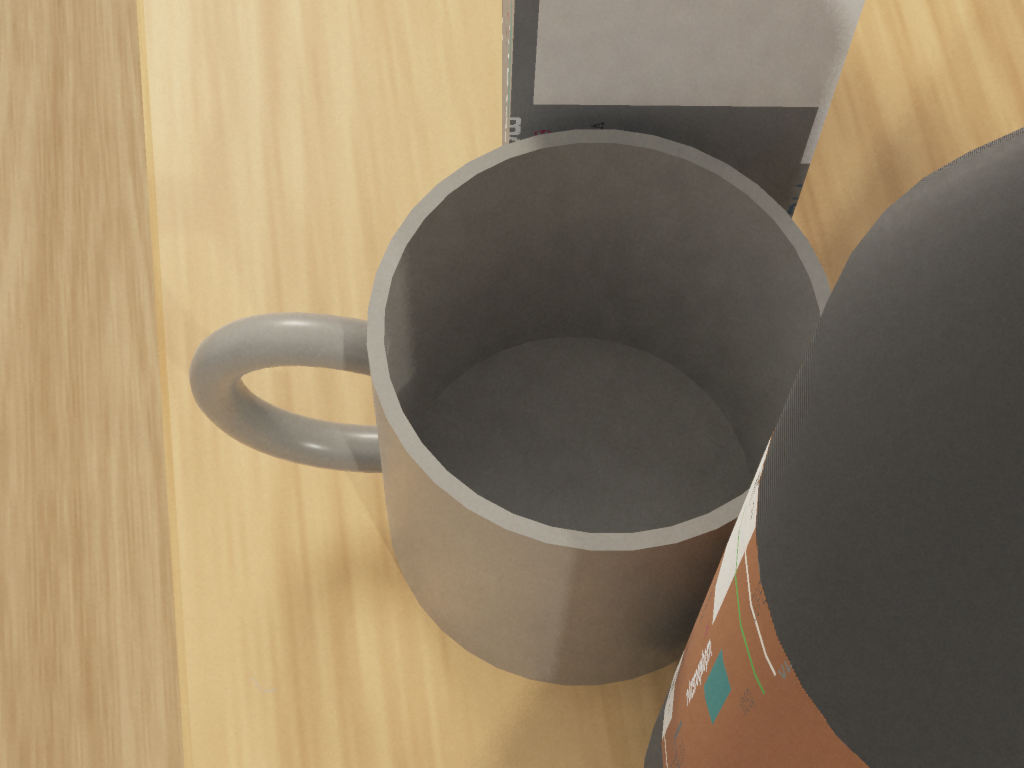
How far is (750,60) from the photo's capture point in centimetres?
30.0

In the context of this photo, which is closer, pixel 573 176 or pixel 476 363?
pixel 573 176

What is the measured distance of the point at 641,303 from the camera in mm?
360

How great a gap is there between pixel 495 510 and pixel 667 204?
3.11 inches

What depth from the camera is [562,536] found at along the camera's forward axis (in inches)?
10.85

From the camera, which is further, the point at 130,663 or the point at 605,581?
the point at 130,663

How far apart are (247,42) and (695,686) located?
0.745 feet

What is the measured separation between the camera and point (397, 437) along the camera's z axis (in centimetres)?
28.3

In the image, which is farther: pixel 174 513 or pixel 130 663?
pixel 130 663

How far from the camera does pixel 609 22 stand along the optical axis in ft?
0.951

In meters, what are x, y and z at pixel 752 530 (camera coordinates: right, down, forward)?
(0.030, 0.018, 0.208)

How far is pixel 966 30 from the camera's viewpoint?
42.5cm

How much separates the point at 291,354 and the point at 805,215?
0.496ft

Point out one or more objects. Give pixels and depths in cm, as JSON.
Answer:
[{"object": "mug", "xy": [556, 392], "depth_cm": 37.4}]

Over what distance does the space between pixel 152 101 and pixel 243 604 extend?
132 mm

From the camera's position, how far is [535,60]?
29.9 cm

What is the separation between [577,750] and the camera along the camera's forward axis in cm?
34.4

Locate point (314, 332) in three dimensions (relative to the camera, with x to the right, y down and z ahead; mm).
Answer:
(-36, -9, 301)
